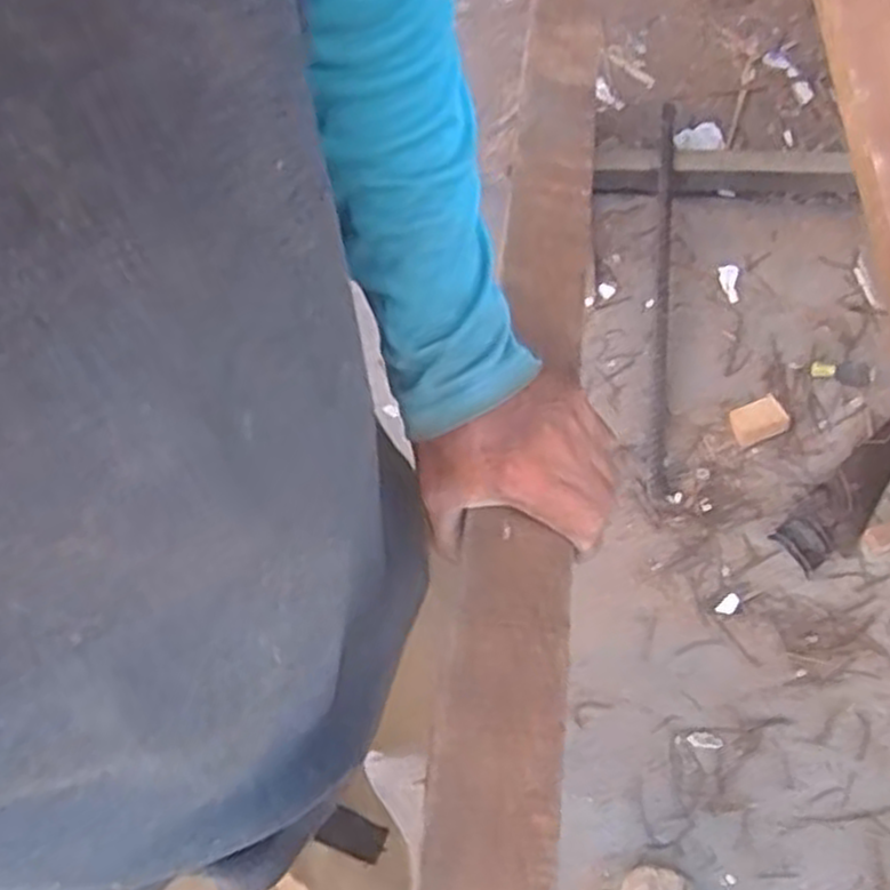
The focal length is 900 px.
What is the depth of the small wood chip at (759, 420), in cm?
152.3
